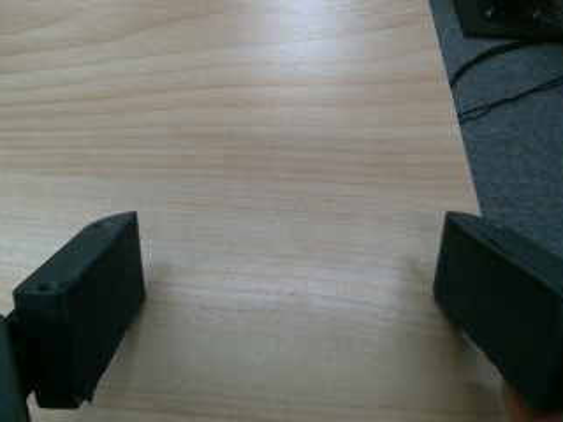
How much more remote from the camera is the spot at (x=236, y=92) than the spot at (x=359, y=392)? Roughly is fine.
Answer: Approx. 0.04 metres.
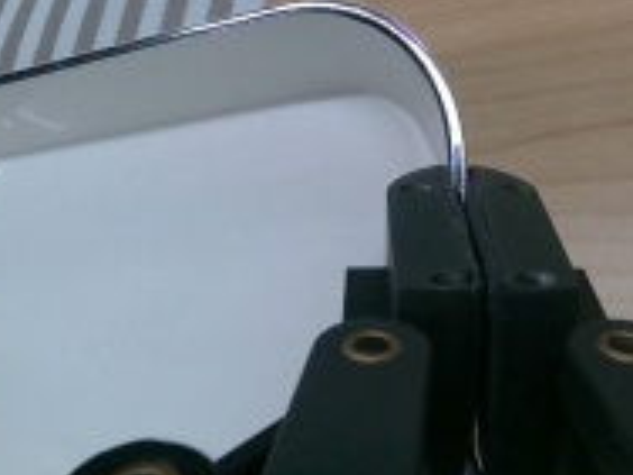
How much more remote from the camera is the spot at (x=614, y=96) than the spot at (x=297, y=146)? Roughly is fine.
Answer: Approx. 0.03 metres.
